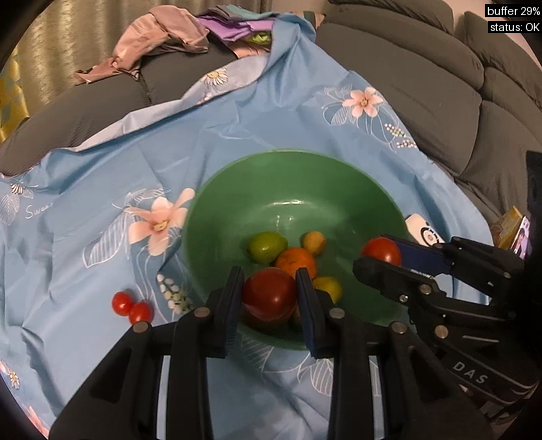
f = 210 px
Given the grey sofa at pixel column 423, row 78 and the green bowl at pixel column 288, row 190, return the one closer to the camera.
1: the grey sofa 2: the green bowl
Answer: 2
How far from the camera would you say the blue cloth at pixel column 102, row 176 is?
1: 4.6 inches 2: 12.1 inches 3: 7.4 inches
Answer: 2
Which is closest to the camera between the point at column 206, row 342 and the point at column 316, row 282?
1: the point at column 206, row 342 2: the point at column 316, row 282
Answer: 1
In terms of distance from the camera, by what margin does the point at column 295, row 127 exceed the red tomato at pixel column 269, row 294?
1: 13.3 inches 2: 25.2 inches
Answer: 1
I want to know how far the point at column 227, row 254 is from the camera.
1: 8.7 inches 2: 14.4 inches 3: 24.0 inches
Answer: 1
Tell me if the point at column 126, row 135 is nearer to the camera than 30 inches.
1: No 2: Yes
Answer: 2
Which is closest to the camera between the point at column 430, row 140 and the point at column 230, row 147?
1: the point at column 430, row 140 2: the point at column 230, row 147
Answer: 2
